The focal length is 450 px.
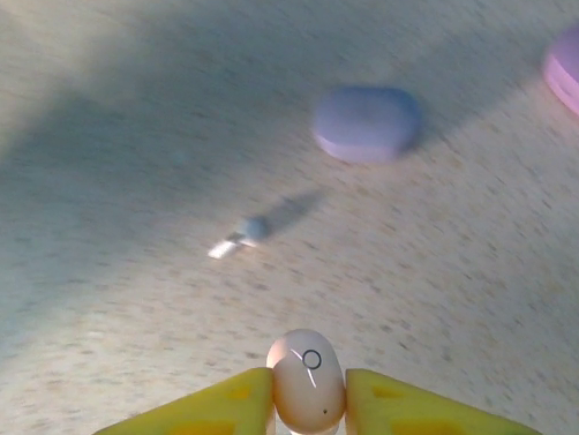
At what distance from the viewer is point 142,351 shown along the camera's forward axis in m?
0.25

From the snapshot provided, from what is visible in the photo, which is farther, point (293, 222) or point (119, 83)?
point (119, 83)

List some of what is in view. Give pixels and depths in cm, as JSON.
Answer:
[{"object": "earbud", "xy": [306, 388], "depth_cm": 8.7}]

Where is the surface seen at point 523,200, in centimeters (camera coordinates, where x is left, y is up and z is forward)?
(-12.4, 0.9, 23.6)

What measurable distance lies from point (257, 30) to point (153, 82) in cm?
8.3

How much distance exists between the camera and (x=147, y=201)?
0.29 meters

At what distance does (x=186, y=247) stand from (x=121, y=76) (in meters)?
0.15

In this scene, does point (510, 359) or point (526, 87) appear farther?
point (526, 87)

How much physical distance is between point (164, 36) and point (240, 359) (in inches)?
9.73

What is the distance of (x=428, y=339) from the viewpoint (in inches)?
8.65

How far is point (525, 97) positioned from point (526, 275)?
0.11 meters

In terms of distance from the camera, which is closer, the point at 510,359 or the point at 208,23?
the point at 510,359

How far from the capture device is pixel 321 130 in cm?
25.3

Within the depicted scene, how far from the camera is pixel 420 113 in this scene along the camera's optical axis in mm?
270

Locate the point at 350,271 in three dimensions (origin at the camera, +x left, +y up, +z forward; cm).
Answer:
(-3.3, -2.9, 24.2)

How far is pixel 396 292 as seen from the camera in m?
0.23

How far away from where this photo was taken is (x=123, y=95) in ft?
1.08

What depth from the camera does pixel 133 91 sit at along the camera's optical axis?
0.33 m
